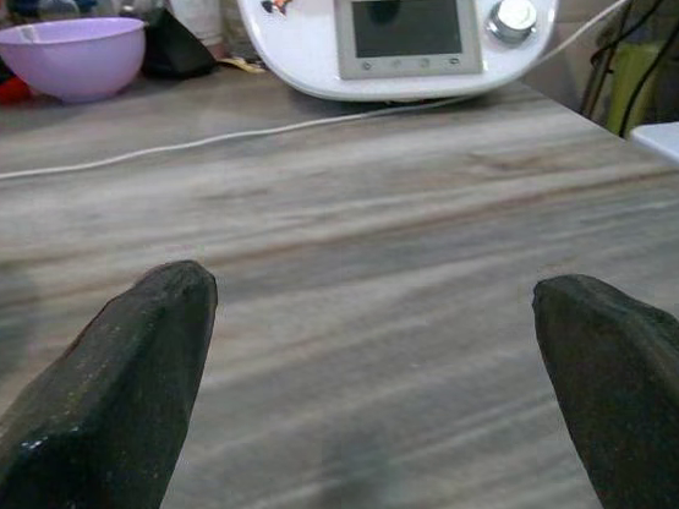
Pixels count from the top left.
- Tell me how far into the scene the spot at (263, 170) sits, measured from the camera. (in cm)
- 34.5cm
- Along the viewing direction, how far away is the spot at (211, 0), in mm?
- 590mm
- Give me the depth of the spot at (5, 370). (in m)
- 0.194m
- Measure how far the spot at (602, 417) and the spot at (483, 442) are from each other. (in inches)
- 3.5in
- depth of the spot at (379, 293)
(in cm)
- 22.7cm
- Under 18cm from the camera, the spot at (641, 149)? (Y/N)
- N
